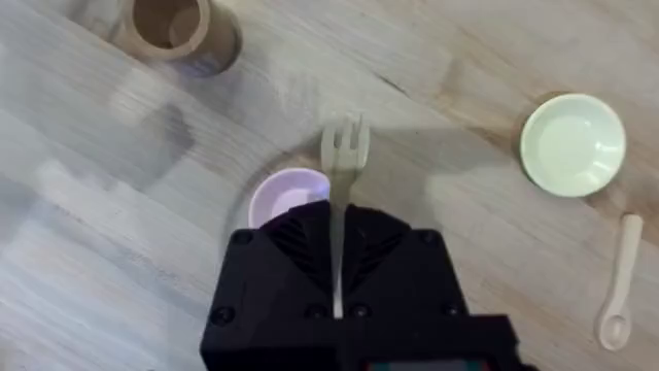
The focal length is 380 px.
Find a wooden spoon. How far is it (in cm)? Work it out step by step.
Pixel: (620, 283)
Edge pixels: (610, 350), (625, 214)
Size in the image = sqrt((625 - 610)^2 + (350 - 214)^2) = 137 px
Actual size: about 11.2 cm
Depth = focal length * actual size / size in the image = 380 * 11.2 / 137 = 31.1 cm
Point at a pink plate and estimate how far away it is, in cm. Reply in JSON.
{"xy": [289, 196], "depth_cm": 30.1}
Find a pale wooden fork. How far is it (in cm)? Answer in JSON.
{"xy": [345, 155], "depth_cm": 19.7}
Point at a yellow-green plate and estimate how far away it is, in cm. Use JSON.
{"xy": [574, 145], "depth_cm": 29.6}
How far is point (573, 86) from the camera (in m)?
0.298
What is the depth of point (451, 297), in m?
0.131
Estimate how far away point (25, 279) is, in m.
0.315
